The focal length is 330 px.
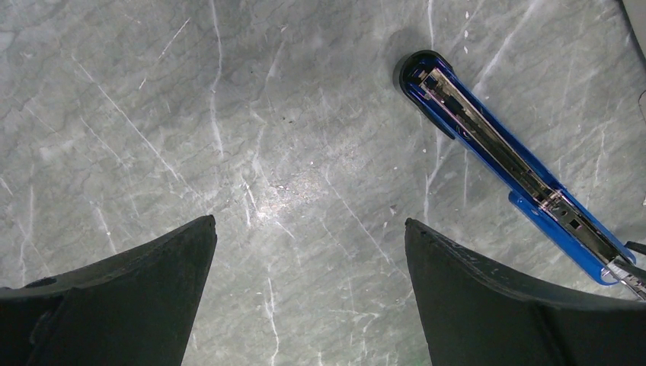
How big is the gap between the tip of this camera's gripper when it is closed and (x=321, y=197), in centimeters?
8.6

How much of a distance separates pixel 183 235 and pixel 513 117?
8.61 inches

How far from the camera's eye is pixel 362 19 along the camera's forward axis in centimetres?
18.9

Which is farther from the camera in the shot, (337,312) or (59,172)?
(337,312)

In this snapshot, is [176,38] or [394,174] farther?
[394,174]

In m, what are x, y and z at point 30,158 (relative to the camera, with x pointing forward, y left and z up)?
(0.204, 0.183, 0.017)

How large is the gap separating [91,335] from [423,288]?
10.2cm

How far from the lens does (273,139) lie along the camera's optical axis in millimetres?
214

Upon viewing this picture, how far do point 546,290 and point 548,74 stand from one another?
197 mm

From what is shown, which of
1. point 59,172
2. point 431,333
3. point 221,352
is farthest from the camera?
point 221,352

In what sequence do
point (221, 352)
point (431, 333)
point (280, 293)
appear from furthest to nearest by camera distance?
point (221, 352) → point (280, 293) → point (431, 333)

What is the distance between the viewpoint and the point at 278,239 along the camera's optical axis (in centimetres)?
24.6

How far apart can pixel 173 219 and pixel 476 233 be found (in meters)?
0.231

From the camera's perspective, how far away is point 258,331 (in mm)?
284

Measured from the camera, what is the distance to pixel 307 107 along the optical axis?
20.8cm

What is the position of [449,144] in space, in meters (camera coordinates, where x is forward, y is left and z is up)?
(0.227, -0.088, 0.028)

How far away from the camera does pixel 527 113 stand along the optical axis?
0.223 m

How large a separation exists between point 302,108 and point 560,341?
178mm

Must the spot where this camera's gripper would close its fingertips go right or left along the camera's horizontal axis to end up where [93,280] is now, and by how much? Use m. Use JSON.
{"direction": "left", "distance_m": 0.048}

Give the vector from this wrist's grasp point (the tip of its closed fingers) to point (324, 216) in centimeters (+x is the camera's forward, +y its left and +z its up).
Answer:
(9.2, -0.8, -0.5)

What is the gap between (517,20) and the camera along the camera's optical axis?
0.647ft

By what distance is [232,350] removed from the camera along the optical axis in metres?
0.291

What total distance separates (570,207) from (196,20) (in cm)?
27.1

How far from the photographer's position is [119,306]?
7.9cm

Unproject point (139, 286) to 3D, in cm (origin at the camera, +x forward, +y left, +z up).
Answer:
(8.7, 4.9, -2.7)

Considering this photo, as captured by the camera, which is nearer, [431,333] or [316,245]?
[431,333]

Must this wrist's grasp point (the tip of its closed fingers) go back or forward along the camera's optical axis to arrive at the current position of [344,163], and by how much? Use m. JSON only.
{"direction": "forward", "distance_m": 0.076}
